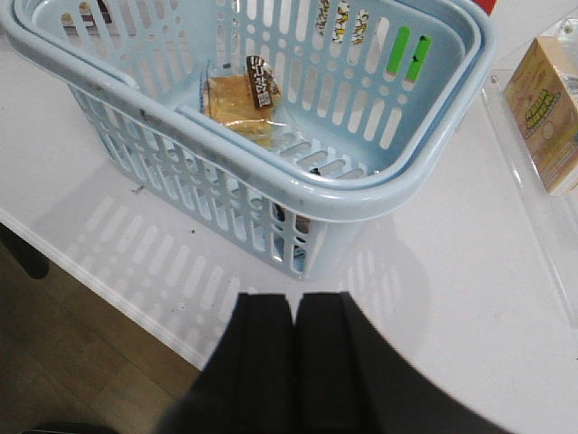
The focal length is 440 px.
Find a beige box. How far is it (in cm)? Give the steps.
Pixel: (543, 85)
Edge pixels: (541, 37), (541, 178)
Span in pixels = 178 - 37 = 141 px
True span ≈ 15.2 cm
Depth = focal length * true span / span in pixels = 440 * 15.2 / 141 = 47.4 cm
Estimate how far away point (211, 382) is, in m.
0.079
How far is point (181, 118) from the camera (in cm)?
25.4
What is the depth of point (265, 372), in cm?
8.2
